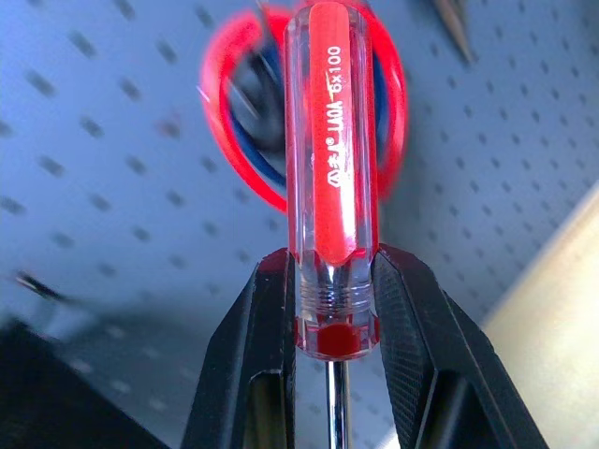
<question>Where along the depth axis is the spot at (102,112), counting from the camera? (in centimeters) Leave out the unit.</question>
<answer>16.2</answer>
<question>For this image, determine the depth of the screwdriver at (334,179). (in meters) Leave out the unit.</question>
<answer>0.099</answer>
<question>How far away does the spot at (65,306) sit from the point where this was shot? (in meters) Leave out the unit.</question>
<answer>0.180</answer>
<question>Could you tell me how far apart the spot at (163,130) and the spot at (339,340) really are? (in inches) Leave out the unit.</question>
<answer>5.1</answer>
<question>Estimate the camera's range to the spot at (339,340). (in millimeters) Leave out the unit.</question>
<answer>100</answer>
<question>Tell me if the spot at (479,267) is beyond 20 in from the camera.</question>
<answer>no</answer>
